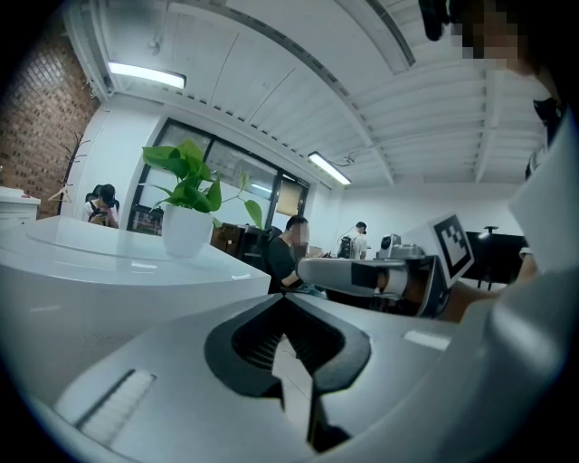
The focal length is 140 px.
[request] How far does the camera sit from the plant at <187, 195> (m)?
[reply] Roughly 0.200 metres.
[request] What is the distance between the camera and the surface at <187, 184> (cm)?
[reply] 19.2 centimetres.
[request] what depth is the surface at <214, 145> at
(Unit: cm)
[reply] 213.7 centimetres or so.
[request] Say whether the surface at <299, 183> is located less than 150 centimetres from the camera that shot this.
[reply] No
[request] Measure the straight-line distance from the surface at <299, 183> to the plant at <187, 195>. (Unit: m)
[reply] About 3.333 metres apart.
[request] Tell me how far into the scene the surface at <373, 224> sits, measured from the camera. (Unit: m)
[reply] I'd estimate 2.723 metres.
